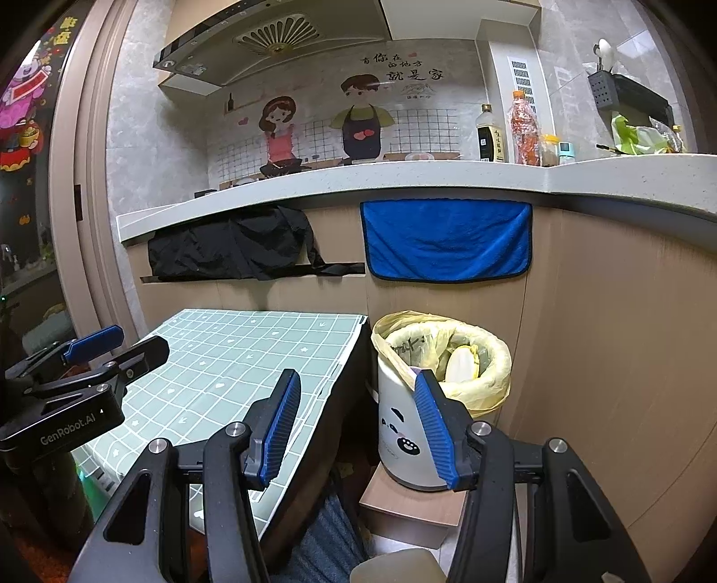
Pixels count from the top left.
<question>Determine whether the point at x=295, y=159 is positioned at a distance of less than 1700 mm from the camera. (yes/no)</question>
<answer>yes</answer>
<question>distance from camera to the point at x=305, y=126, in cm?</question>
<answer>The depth is 101.9 cm.</answer>
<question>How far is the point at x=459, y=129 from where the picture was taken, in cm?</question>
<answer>88.5 cm, roughly.</answer>
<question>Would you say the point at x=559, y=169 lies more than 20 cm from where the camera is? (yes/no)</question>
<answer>yes</answer>
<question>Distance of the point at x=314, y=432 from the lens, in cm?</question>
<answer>Its depth is about 32.7 cm.</answer>
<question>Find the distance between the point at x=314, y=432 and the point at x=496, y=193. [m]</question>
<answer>0.539 m or so.</answer>
